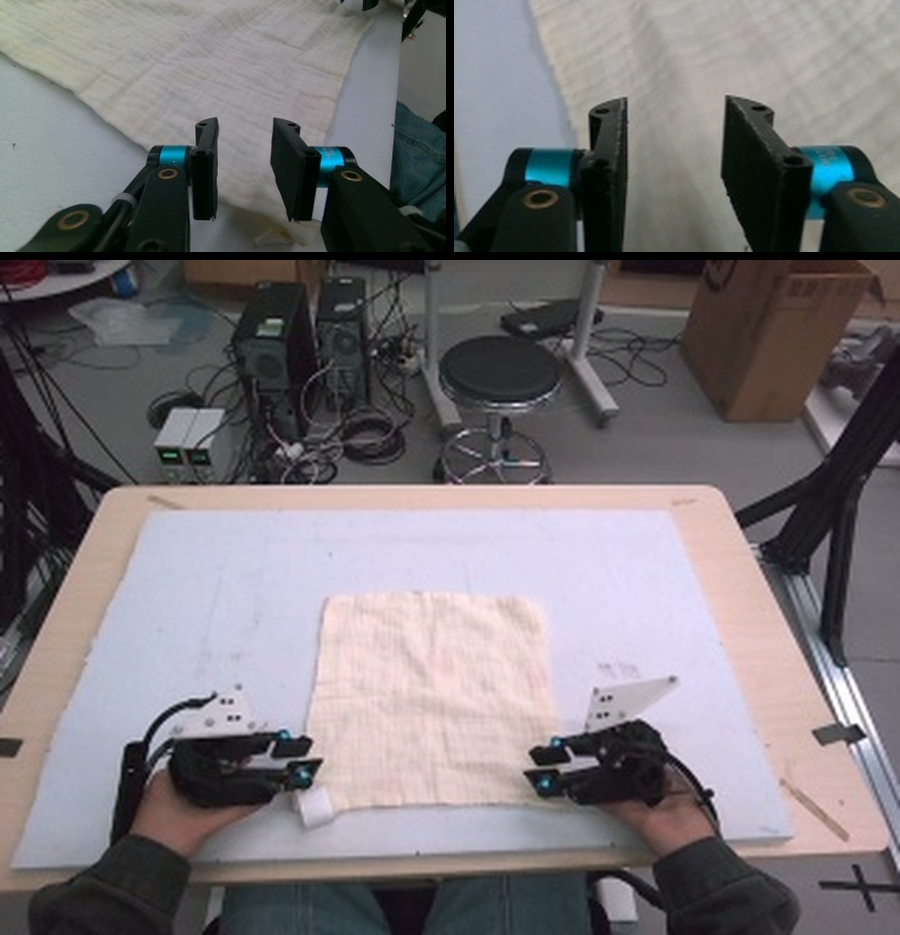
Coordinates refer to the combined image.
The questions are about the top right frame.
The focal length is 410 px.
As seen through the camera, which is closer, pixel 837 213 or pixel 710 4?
pixel 837 213

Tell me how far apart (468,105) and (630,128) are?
73mm

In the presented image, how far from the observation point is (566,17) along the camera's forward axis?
17.8cm

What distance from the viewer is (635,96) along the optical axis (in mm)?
150

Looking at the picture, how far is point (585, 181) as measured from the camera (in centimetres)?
7.2

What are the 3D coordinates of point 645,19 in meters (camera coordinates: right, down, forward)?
(-0.014, -0.045, 0.171)

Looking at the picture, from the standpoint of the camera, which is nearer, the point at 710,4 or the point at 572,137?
the point at 572,137

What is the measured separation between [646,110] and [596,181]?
2.98 inches

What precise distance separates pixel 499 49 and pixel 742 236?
0.131 metres

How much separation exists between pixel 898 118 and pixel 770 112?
63mm

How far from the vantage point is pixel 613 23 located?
172 mm

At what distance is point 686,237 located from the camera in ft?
0.397

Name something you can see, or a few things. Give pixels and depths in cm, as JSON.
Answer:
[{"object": "cream cloth", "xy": [800, 15], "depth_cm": 16.0}, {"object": "pale mat", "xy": [646, 30], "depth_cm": 16.7}]

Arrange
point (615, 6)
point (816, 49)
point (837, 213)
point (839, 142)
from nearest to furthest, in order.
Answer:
point (837, 213), point (839, 142), point (816, 49), point (615, 6)

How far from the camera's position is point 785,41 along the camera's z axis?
0.507 feet

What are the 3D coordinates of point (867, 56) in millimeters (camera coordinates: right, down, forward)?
(65, -24, 147)

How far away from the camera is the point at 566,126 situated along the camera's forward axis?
148 mm

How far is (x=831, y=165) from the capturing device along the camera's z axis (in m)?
0.077
